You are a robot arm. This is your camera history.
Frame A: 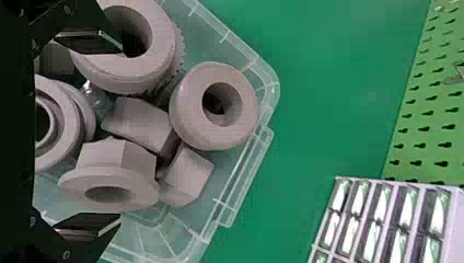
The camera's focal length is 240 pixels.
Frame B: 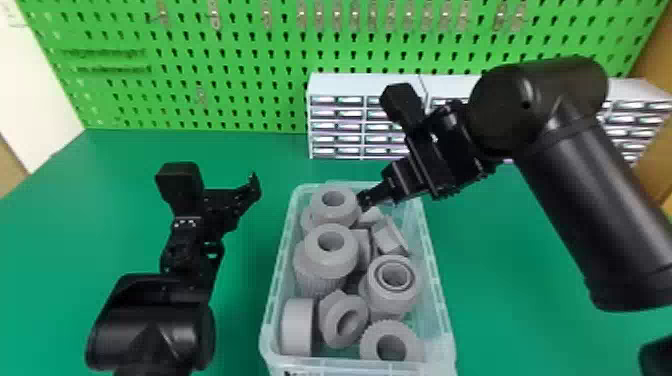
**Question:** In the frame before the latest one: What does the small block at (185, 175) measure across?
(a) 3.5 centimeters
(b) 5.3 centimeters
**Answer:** b

